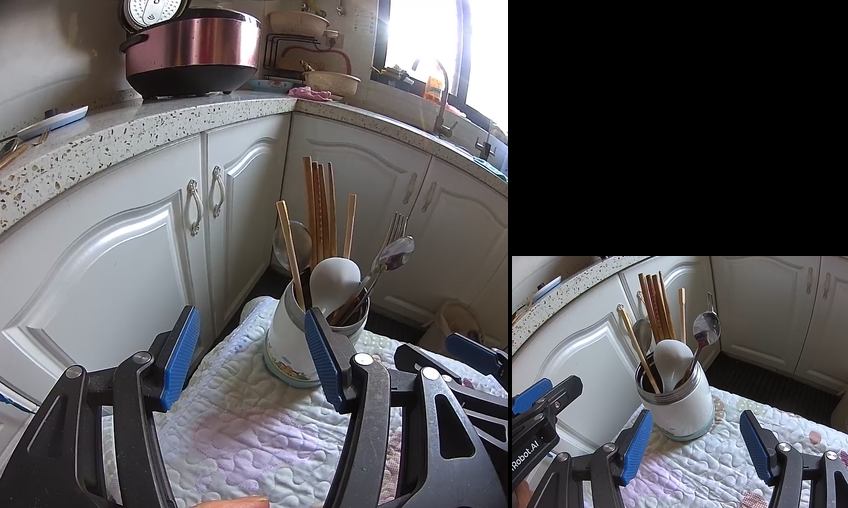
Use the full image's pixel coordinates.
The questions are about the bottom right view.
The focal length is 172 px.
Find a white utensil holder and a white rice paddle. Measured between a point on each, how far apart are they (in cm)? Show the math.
White utensil holder: pixel (681, 409), depth ≈ 20.3 cm
White rice paddle: pixel (671, 361), depth ≈ 21.5 cm
Offset across the image ≈ 5.9 cm
Depth offset = 21.5 - 20.3 = 1.2 cm
Total distance = √(offset across the image² + depth offset²) = √(5.9² + 1.2²) = 6.0 cm
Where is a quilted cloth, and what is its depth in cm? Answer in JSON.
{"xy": [720, 472], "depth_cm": 22.1}
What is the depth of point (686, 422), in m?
0.225
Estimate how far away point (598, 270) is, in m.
0.280
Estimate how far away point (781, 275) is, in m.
0.519
